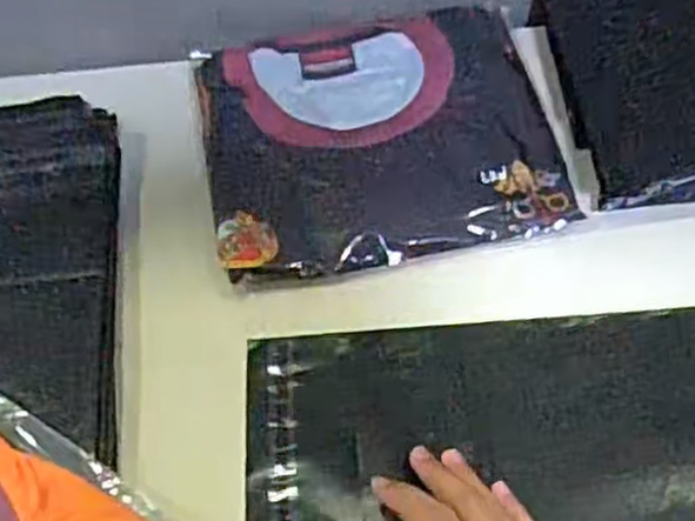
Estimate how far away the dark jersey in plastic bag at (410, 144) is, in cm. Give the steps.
Endpoints: (208, 191), (553, 126)
Physical size ≈ 24.8 cm
Size in pixels = sqrt((553 - 208)^2 + (191 - 126)^2) = 351 px
Focal length ≈ 850 px
Distance = focal length * physical size / size in pixels = 850 * 24.8 / 351 = 60.1 cm
